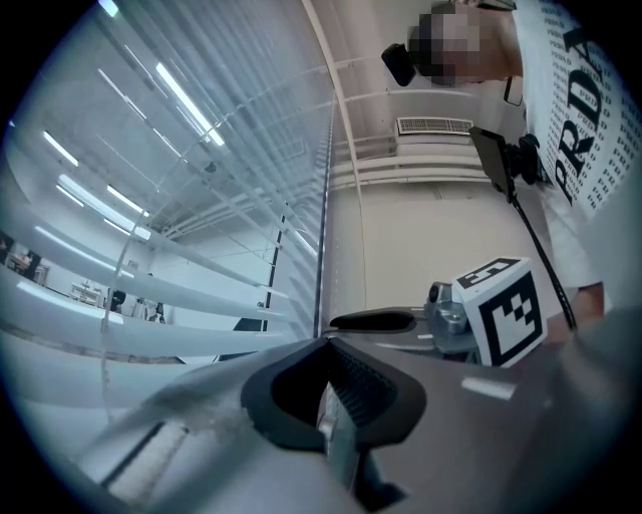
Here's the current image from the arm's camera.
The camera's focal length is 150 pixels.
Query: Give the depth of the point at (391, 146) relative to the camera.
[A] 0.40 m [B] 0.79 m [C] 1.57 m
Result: C
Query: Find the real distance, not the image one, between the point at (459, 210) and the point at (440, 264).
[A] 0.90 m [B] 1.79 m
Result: A
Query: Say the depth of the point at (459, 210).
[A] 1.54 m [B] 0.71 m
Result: A
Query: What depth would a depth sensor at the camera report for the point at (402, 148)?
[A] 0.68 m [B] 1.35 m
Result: B
